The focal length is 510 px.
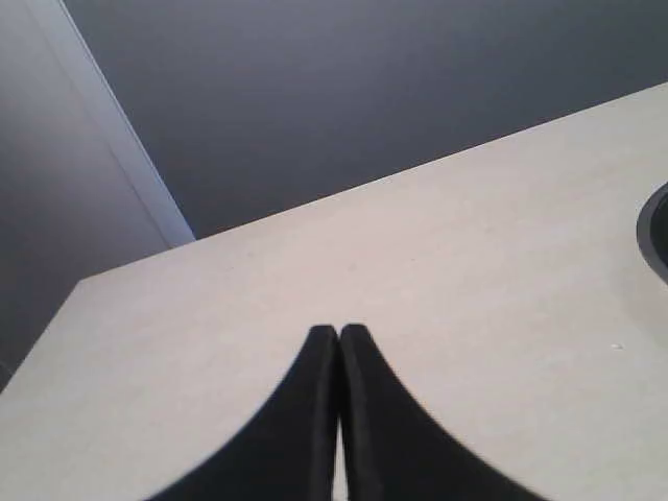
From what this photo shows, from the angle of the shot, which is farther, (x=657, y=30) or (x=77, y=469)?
(x=657, y=30)

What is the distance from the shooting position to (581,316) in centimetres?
37.1

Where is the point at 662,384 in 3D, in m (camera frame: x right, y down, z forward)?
(0.194, 0.093, 0.305)

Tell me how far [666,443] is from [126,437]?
38.3cm

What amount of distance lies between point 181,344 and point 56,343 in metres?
0.197

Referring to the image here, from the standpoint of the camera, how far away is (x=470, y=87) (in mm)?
984

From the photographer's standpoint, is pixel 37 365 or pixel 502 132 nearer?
pixel 37 365

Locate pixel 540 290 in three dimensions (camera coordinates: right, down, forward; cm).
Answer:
(16.4, 5.0, 40.8)

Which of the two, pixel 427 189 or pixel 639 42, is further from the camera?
pixel 639 42

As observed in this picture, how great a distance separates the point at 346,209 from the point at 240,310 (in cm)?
19.7

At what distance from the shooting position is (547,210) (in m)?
0.501

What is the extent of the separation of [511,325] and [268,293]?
256 millimetres

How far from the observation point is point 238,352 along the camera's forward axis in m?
0.476

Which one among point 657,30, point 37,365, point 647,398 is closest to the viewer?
point 647,398

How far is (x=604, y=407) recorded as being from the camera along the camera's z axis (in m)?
0.305

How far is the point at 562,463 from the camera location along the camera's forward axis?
0.936 feet

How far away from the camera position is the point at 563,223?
0.473 metres

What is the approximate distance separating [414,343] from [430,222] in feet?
0.593

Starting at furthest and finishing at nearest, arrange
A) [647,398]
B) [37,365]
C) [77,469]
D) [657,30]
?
[657,30], [37,365], [77,469], [647,398]

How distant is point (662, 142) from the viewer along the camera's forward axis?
0.536 metres

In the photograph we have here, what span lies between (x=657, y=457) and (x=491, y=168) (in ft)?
1.295

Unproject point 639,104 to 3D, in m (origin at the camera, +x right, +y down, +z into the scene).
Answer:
(0.373, -0.149, 0.632)

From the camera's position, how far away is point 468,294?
0.434 meters
